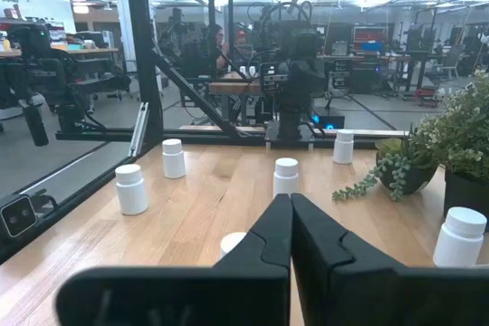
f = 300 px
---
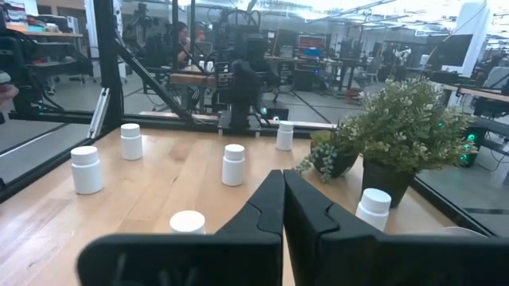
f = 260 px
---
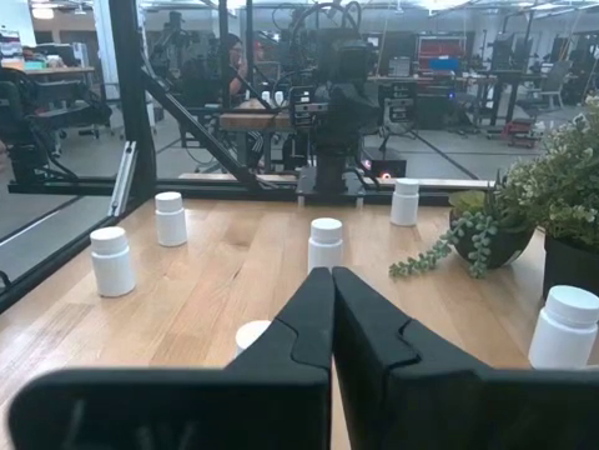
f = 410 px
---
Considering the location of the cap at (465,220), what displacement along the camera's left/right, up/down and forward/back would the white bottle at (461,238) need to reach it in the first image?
Right: 0.2 centimeters, up: 2.0 centimeters and back: 0.3 centimeters
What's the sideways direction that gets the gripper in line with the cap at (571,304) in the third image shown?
Right
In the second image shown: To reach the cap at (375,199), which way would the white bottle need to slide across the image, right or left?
Right
